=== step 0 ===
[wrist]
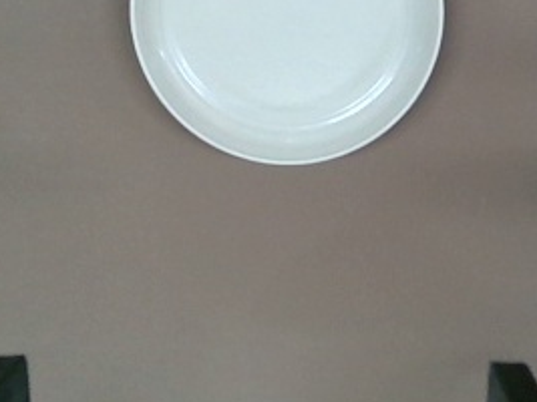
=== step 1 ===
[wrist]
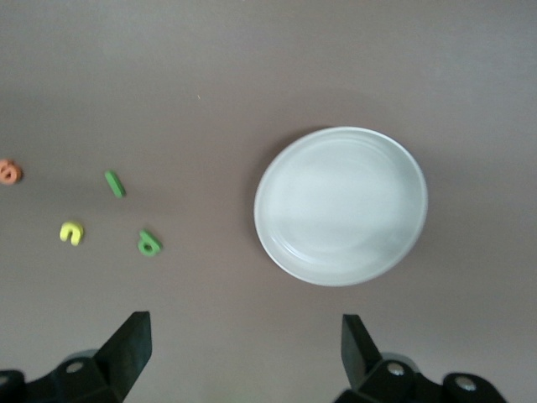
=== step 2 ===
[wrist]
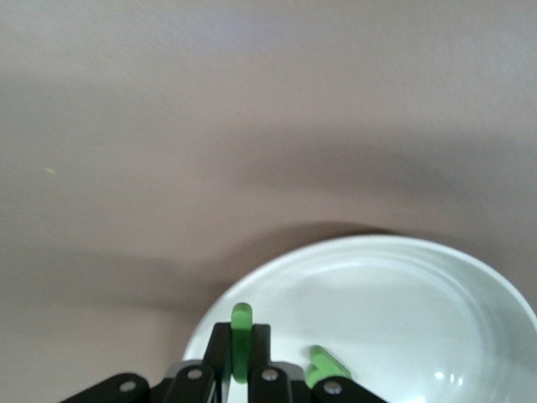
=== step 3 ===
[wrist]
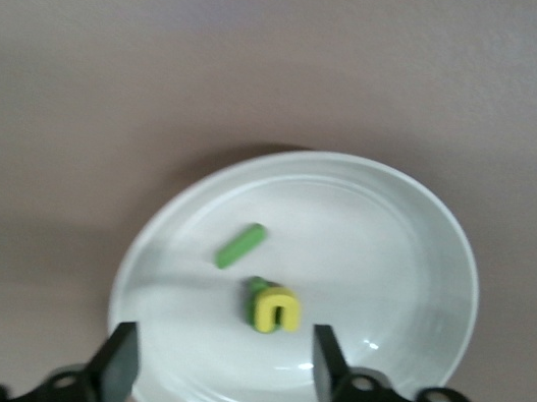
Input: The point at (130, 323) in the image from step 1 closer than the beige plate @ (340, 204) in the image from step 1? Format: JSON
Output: {"result": true}
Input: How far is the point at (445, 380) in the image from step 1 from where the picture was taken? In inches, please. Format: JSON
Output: {"result_in": 3.9}
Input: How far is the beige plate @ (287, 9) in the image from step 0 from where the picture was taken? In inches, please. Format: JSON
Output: {"result_in": 19.8}
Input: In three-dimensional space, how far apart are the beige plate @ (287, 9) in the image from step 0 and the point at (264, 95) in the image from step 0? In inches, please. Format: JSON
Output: {"result_in": 2.4}
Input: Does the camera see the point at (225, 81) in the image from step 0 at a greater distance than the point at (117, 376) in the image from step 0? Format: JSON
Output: {"result": false}
